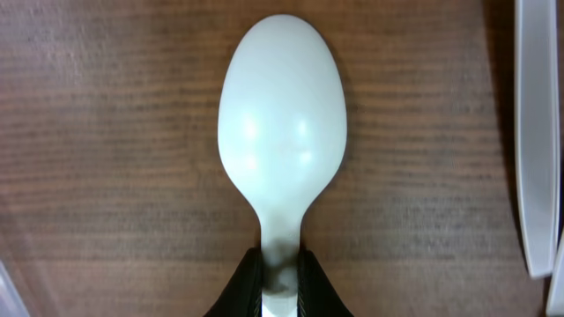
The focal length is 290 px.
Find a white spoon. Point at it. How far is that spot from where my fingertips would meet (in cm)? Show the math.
Where the fingertips would meet: at (278, 262), depth ≈ 9.5 cm
White spoon: at (283, 113), depth ≈ 7.2 cm
Ahead = object depth - fingertip depth = 7.2 - 9.5 = -2.3 cm
Right of the fingertips ≈ 0.1 cm
Down from the fingertips ≈ -4.6 cm
Straight-line distance = √(ahead² + right² + down²) = √((-2.3)² + 0.1² + (-4.6)²) = 5.1 cm
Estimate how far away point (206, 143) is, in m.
0.09
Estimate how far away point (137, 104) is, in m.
0.08
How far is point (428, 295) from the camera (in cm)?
10.3
